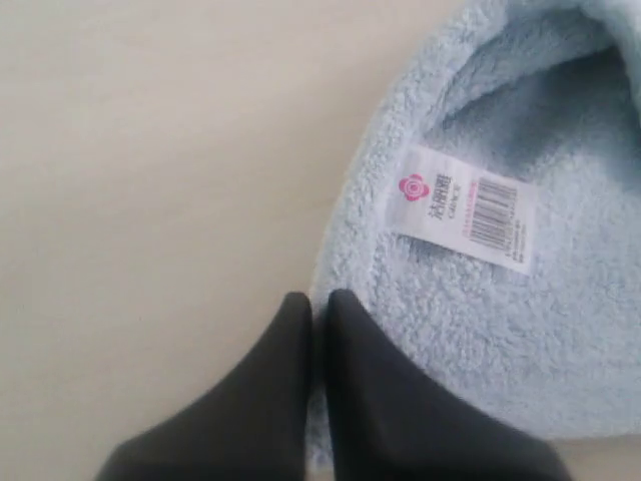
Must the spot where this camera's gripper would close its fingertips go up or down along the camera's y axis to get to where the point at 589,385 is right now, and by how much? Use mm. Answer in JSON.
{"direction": "down", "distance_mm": 22}

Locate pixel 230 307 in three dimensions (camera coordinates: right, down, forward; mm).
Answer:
(-32, 33, 182)

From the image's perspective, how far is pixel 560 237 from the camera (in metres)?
0.175

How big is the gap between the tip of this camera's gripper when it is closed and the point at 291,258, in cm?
6.9

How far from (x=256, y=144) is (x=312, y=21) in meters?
0.063

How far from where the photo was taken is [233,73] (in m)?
0.208

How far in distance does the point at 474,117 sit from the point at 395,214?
50mm

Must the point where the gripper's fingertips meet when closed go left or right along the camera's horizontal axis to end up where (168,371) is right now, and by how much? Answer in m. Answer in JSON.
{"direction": "left", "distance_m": 0.055}

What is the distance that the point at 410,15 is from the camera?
8.64 inches

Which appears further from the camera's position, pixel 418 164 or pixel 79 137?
pixel 79 137

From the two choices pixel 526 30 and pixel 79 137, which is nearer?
pixel 526 30

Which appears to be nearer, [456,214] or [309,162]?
[456,214]

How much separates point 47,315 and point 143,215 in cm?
4.9

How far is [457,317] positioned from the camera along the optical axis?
0.527 feet

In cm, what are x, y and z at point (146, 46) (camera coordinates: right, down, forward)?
(-7.3, -7.3, 21.0)

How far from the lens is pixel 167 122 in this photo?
0.200 meters

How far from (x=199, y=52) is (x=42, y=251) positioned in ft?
0.331

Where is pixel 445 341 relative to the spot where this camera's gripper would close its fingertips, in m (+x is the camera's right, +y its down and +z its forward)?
(0.039, 0.007, 0.038)

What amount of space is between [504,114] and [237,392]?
0.151 meters

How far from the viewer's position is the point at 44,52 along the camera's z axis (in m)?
0.209

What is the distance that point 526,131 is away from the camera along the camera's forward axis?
18.3 centimetres

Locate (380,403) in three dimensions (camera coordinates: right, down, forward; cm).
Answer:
(0.9, 2.6, 6.9)

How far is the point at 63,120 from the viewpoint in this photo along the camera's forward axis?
200 mm

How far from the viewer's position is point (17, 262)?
185 millimetres

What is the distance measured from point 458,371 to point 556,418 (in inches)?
1.39
